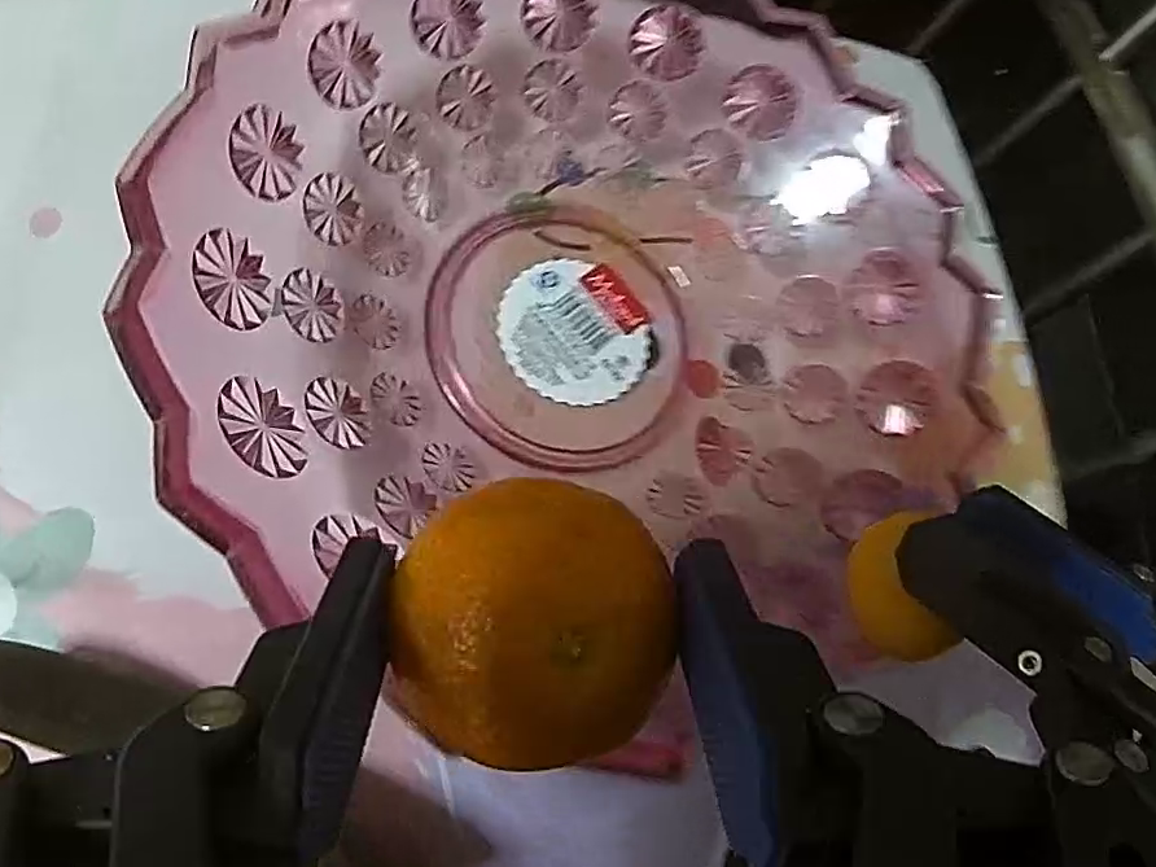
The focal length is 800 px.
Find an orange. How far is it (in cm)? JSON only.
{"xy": [531, 624], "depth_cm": 9.9}
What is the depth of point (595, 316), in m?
0.281
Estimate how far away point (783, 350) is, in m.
0.290
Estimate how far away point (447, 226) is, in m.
0.279
